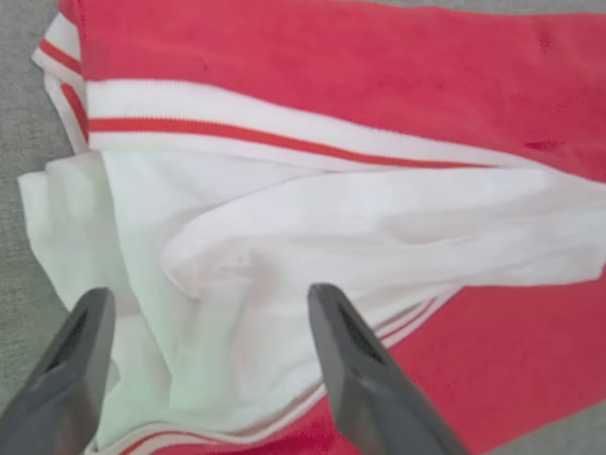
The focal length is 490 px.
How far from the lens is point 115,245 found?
13.2cm

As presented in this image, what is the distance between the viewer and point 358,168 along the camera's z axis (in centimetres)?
16.0

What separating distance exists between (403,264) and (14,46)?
0.474 feet

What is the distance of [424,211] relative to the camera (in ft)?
0.54

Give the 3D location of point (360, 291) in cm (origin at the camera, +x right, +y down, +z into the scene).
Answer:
(1.7, 1.9, 15.5)

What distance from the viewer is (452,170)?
0.17 meters

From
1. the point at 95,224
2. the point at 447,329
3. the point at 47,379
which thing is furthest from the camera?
the point at 447,329

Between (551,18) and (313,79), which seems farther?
(551,18)

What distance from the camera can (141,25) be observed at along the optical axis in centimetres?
14.1

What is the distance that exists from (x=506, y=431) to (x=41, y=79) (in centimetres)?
20.7

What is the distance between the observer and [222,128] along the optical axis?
0.467ft

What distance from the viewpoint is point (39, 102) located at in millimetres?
146

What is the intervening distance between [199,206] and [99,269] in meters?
0.03

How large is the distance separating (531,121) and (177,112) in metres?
0.13

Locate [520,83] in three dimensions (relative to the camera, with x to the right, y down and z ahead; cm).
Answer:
(8.0, -5.4, 19.7)

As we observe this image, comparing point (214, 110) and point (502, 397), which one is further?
point (502, 397)

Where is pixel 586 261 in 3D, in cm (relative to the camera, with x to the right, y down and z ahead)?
(10.3, 1.2, 19.8)

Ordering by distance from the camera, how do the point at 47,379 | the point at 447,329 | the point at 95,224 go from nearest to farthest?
the point at 47,379 → the point at 95,224 → the point at 447,329

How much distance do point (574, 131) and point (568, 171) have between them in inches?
0.75

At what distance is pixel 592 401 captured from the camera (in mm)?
211

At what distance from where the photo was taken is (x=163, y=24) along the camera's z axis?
0.14 metres

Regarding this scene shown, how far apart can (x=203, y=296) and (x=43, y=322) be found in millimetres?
52
